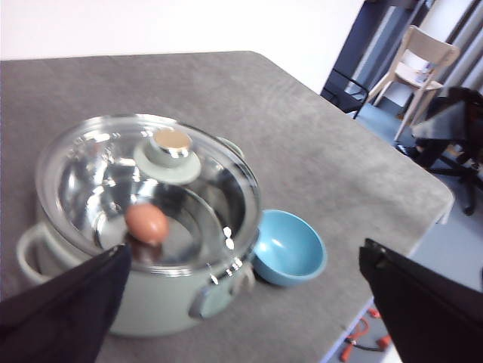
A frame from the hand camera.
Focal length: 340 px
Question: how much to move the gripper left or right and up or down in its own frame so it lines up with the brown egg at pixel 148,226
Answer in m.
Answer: Left 0.115 m, down 0.116 m

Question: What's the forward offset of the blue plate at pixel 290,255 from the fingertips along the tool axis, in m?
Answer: 0.337 m

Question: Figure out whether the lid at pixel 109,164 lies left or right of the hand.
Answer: Left

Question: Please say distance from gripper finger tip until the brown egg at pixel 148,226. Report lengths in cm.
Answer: 29.0 cm

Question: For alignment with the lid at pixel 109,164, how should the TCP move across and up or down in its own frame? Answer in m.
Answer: Left 0.170 m, down 0.057 m

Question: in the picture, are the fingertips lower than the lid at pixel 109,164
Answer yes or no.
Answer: Yes

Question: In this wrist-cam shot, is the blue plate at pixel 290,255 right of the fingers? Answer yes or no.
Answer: Yes

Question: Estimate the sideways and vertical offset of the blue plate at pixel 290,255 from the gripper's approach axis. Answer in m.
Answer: Right 0.067 m, down 0.217 m

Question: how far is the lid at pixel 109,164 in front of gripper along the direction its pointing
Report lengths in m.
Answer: 0.291 m

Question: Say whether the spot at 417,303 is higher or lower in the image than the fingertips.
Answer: Lower

